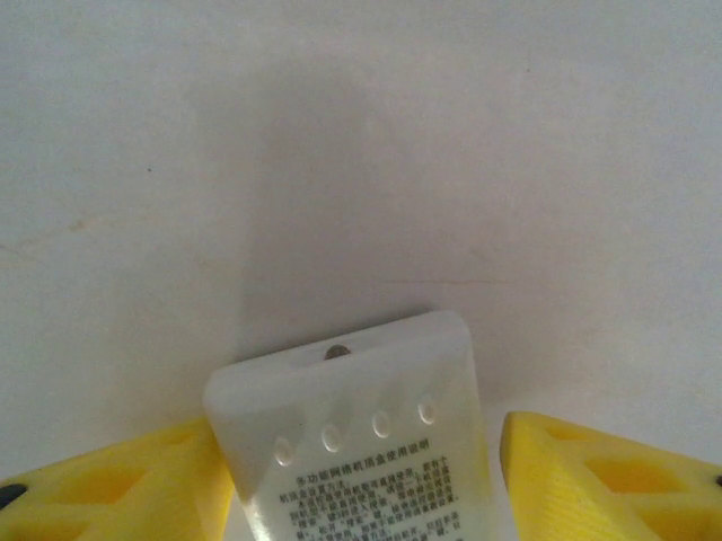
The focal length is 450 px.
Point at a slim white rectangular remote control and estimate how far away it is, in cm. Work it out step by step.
Location: (350, 434)
Edges: (227, 459), (481, 423)
Size in the image = √((481 - 227)² + (459 - 423)²) = 257 px
Actual size ≈ 4.7 cm
Distance from the camera = focal length · actual size / size in the image = 450 · 4.7 / 257 = 8.2 cm
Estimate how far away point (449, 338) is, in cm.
8.1
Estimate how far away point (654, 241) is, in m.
0.097
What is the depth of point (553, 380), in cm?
10.2
